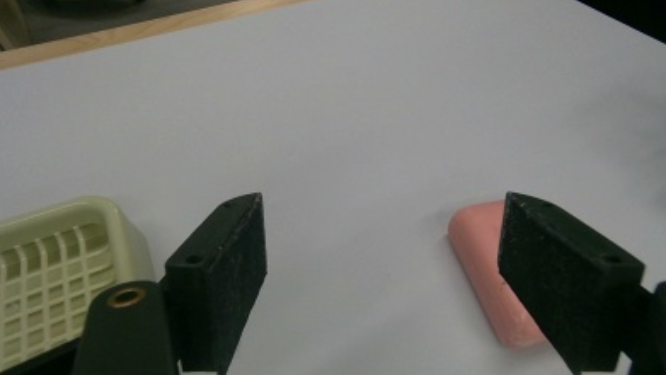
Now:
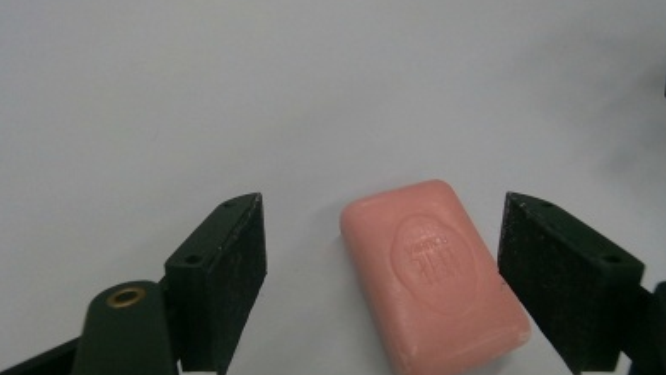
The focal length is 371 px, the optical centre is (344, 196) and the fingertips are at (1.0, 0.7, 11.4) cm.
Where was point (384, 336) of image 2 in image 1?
[493, 307]
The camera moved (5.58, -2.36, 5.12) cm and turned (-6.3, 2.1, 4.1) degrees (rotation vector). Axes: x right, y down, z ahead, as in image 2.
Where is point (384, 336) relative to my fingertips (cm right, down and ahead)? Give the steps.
Same point in image 1: (493, 307)
Lens distortion: small
Without the rotation = (493, 307) rotated by (6.3, -2.1, -4.1) degrees = (480, 253)
Parallax in x = 480 - 384 = 96 px
Pixels from centre = 480 - 344 = 136 px
Depth = (focal length * move right - pixels from centre * move ahead) / parallax = (371 * 5.58 - 136 * 5.12) / 96 = (2070.18 - 696.32) / 96 = 1373.86 / 96 = 14.3 cm
Right of the camera = (x - centre x) * depth / focal length = (384 - 344) * 14.3 / 371 = 1.5 cm
Down from the camera = (y - centre y) * depth / focal length = (336 - 196) * 14.3 / 371 = 5.4 cm
Offset = (right, down, depth) - fingertips = (1.5, 5.4, 14.3) - (1.0, 0.7, 11.4) = (0.5, 4.7, 2.9) cm
Would the fingertips close on that exact spot? no
